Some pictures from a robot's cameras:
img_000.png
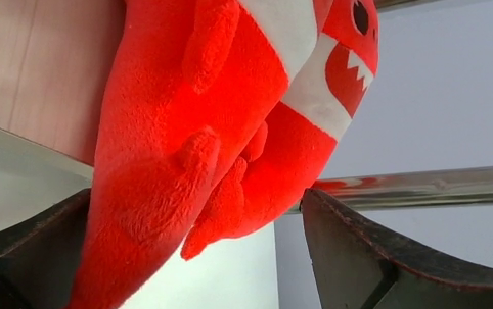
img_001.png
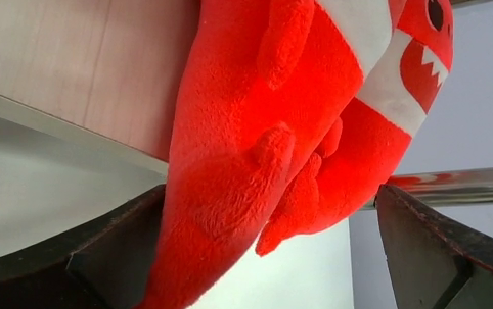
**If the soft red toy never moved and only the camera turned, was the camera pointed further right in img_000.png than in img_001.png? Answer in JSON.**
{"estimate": "yes"}

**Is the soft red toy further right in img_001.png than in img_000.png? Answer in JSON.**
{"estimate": "yes"}

